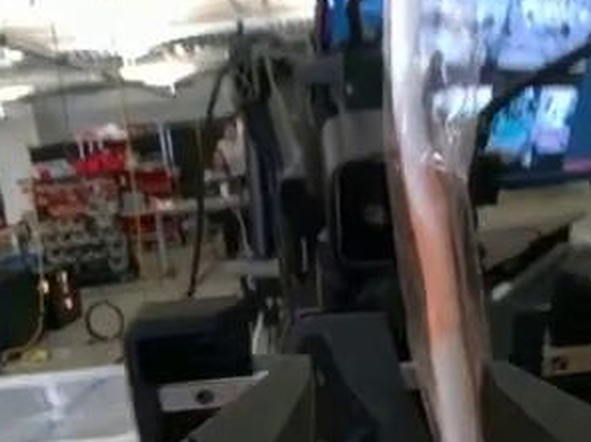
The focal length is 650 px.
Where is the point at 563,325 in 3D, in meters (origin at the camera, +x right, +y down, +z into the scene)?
(0.091, 0.035, 0.211)

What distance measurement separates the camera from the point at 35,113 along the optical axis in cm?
528.4

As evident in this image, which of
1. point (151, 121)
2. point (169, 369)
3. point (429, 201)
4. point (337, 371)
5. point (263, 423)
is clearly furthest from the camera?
point (151, 121)

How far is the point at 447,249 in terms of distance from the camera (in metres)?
0.131

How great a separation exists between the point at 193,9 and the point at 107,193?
5.336 feet

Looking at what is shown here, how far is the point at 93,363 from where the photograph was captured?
391.3 centimetres

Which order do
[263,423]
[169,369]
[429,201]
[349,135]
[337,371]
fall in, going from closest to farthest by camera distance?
[263,423]
[429,201]
[337,371]
[169,369]
[349,135]

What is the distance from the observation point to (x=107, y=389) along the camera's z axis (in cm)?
63.1

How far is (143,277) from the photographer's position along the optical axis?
5551mm

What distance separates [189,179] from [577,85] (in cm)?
457.1

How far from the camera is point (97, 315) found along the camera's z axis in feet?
16.184

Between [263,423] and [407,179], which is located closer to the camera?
[263,423]

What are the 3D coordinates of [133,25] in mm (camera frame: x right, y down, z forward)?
(-1251, -1518, 5270)

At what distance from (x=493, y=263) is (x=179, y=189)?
470.8 cm

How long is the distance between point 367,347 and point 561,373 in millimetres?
74

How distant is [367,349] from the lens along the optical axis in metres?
0.192

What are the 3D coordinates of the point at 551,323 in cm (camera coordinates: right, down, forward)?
(8.7, 3.5, 21.3)

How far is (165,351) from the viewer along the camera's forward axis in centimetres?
20.7

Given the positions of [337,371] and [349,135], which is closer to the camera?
[337,371]

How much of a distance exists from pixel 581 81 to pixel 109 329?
4.023m

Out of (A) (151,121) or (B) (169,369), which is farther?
(A) (151,121)

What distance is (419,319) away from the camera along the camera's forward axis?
0.141 metres

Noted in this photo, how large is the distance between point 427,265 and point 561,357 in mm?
107
